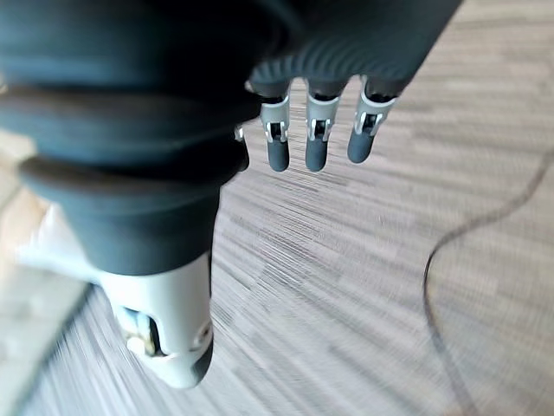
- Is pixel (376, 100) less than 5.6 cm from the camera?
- No.
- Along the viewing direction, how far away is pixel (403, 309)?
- 56.0 cm.
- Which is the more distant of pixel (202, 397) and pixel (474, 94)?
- Pixel (202, 397).
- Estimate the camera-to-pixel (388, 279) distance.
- 59.6 cm.
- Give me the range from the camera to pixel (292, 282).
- 72.7 cm.
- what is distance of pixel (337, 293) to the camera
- 64.8 cm.
